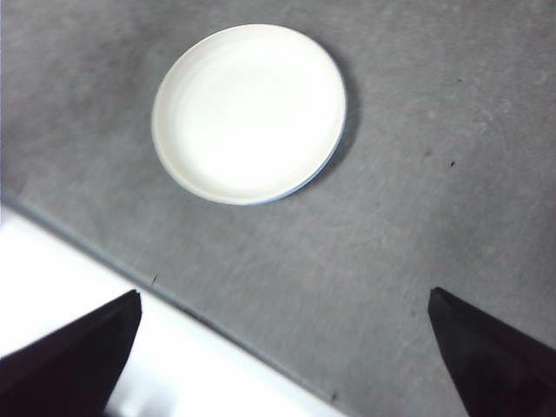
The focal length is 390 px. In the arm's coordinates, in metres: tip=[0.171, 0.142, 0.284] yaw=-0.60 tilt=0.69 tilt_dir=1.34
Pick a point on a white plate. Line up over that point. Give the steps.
White plate: pixel (249, 109)
Spot straight below the gripper: (363, 310)
Error right in the image ≈ -0.112 m
Error up in the image ≈ 0.213 m
Image right, in the arm's axes = (cos(yaw), sin(yaw)) = (cos(-0.60), sin(-0.60)) = (0.825, -0.565)
Image up, in the arm's axes = (-sin(yaw), cos(yaw)) = (0.565, 0.825)
Move = error right × image right + error up × image up = -0.112 × (0.825, -0.565) + 0.213 × (0.565, 0.825) = (0.028, 0.239) m
Target = tip + move = (0.171, 0.142) + (0.028, 0.239) = (0.199, 0.381) m
Distance to move = √(0.028² + 0.239²) = 0.241 m
Lined up to begin with (within 0.02 m)? 0.241 ≥ 0.02, so no
